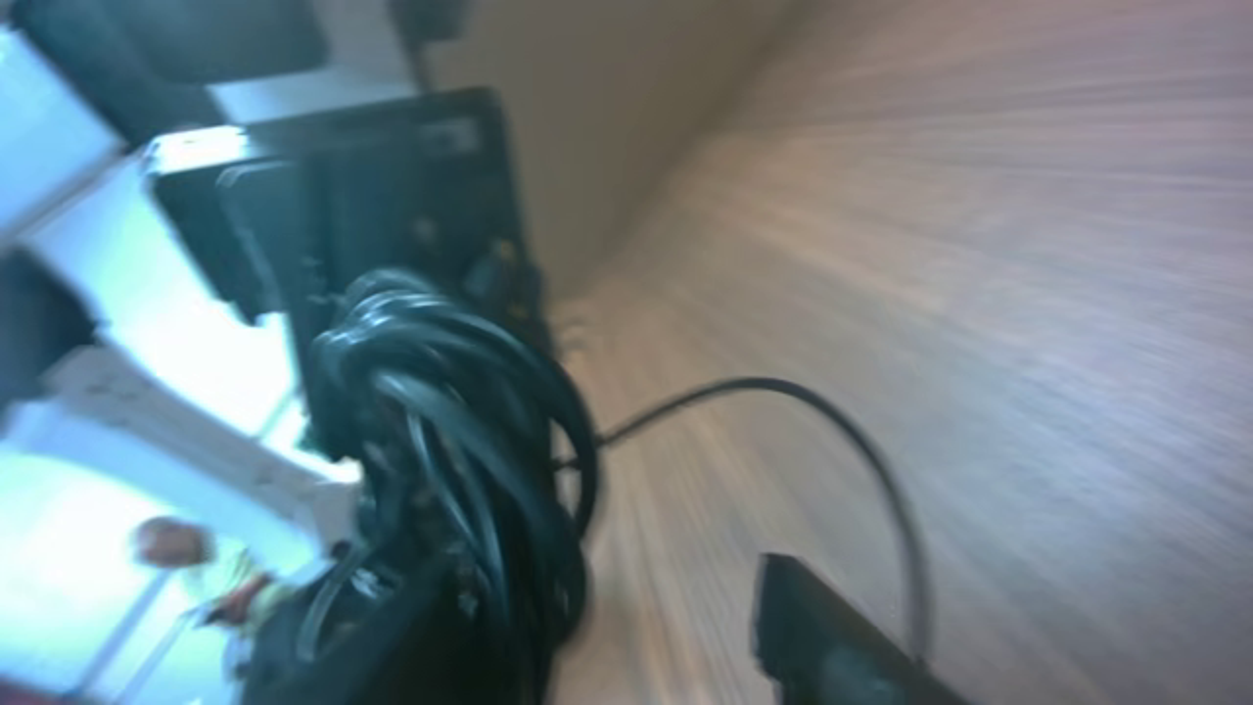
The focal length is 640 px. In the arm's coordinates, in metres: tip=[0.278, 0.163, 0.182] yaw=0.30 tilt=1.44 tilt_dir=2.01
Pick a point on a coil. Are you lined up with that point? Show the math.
Coil: pixel (461, 423)
Going straight down, the gripper lands: below the picture
Gap right in the picture ≈ -0.004 m
Gap up in the picture ≈ 0.016 m
Picture right, in the arm's axes = (cos(yaw), sin(yaw)) = (cos(0.30), sin(0.30)) = (0.955, 0.296)
Picture up, in the arm's axes = (-sin(yaw), cos(yaw)) = (-0.296, 0.955)
Move = gap right * picture right + gap up * picture up = -0.004 * (0.955, 0.296) + 0.016 * (-0.296, 0.955) = (-0.009, 0.014) m
New position = tip + move = (0.278, 0.163) + (-0.009, 0.014) = (0.269, 0.177) m
Distance to move = sqrt((-0.009)^2 + 0.014^2) = 0.017 m
Lined up (within 0.02 m)? 0.017 < 0.02, so yes
